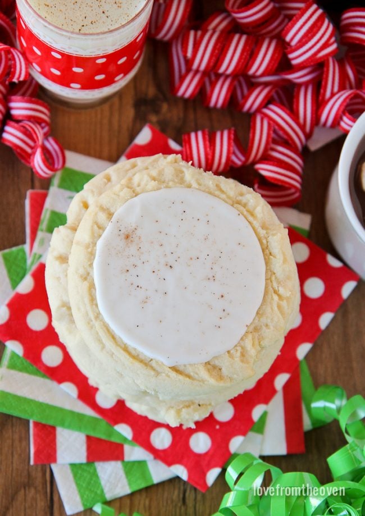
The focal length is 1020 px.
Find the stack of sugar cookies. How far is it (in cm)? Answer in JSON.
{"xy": [171, 287], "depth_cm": 43.4}
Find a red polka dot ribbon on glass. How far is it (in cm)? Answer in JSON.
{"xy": [77, 63], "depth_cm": 44.5}
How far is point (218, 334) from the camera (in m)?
0.431
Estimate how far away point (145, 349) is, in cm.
42.7
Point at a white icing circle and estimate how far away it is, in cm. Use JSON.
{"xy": [179, 275], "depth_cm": 43.5}
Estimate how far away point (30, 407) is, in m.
0.466
